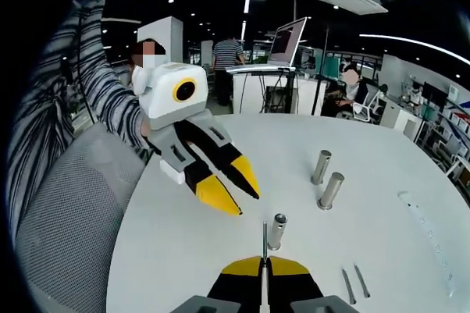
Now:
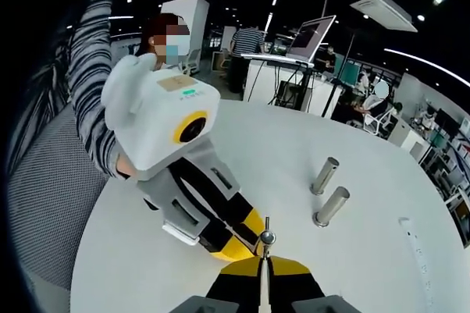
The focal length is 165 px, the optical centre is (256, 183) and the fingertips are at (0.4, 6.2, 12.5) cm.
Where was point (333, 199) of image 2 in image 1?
[331, 184]
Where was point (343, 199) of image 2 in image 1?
[339, 182]
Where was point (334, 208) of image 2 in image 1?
[333, 191]
